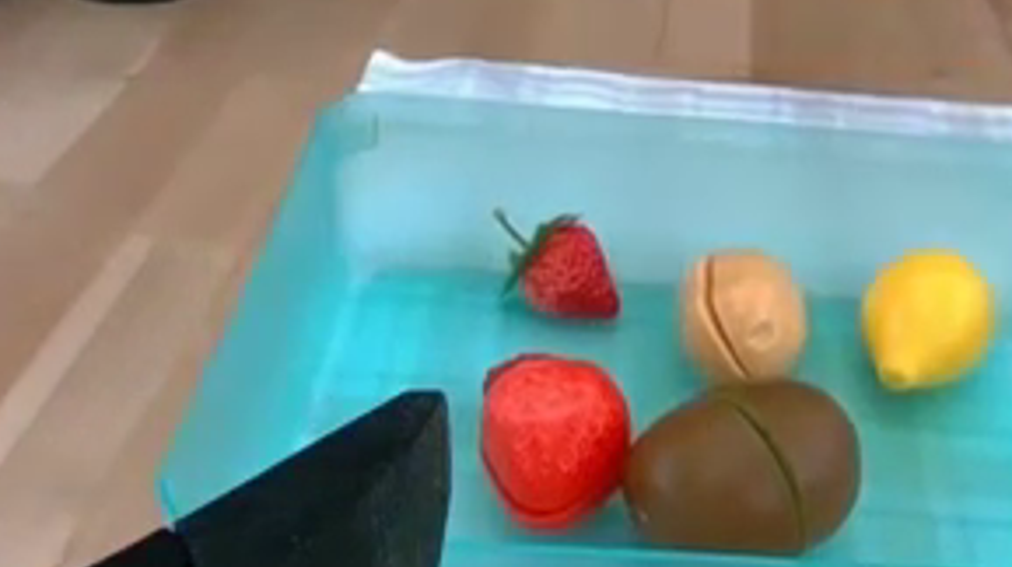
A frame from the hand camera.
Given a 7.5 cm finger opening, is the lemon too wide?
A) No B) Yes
A
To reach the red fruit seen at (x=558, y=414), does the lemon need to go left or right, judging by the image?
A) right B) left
B
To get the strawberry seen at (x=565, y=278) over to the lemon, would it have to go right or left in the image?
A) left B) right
B
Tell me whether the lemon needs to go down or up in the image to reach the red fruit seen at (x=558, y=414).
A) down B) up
A
